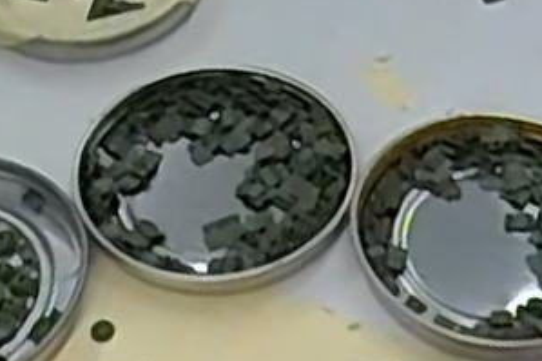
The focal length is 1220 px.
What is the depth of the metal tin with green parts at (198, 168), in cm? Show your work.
Endpoints: (75, 180), (354, 180)
True size ≈ 8.1 cm
Size in pixels = 354 - 75 = 279 px
Distance = focal length · true size / size in pixels = 1220 · 8.1 / 279 = 35.4 cm
